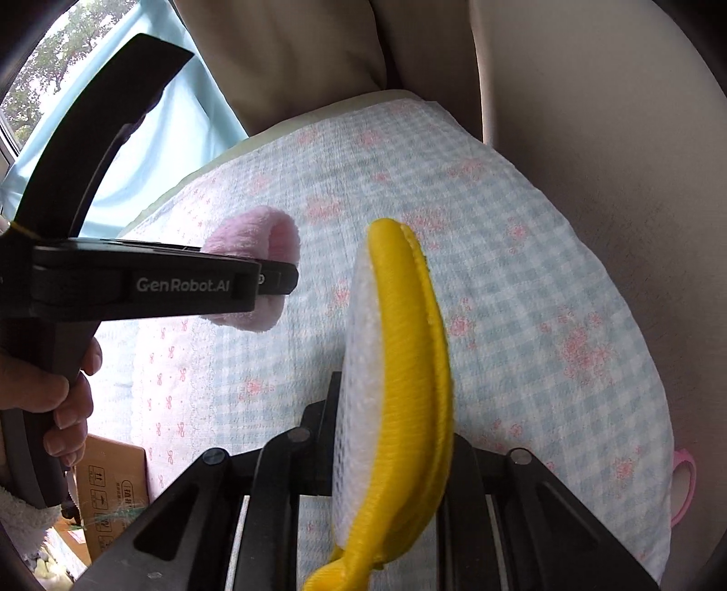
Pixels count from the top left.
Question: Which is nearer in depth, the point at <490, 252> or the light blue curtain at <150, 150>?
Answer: the point at <490, 252>

